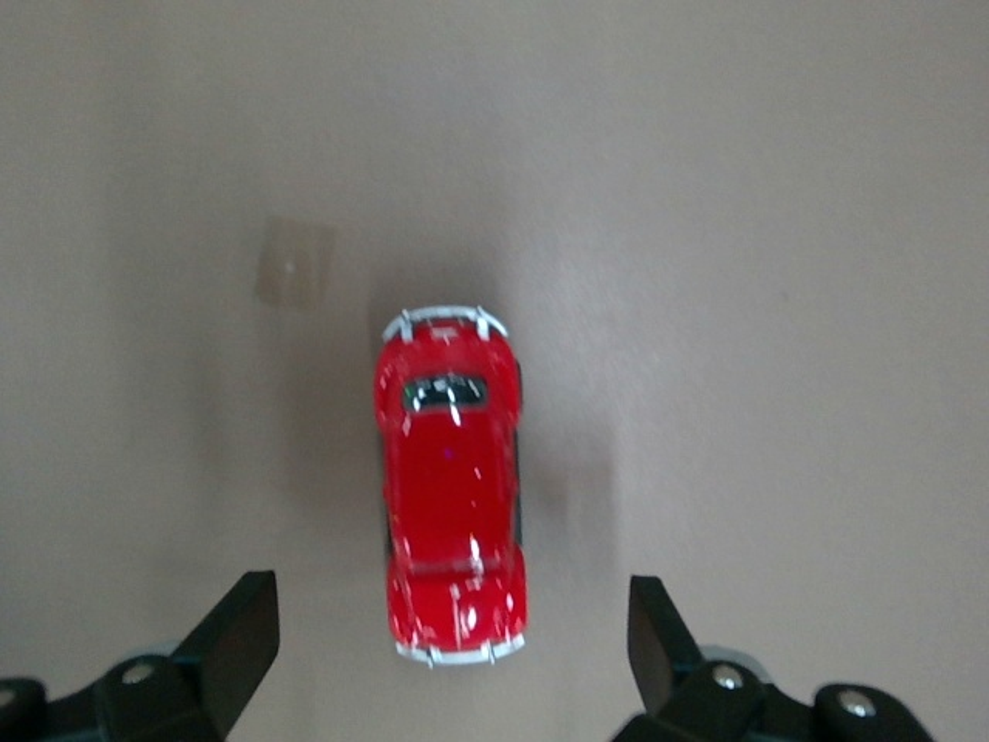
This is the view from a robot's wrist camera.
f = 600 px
The Euclidean distance from the gripper fingertips to the glossy red toy located at (450,504) is 24 mm.
The gripper's remaining advance to be level with the pale scrap located at (292,258) is 43 mm.
In the wrist camera image, pointing straight at the pale scrap located at (292,258) requires the gripper to move up.
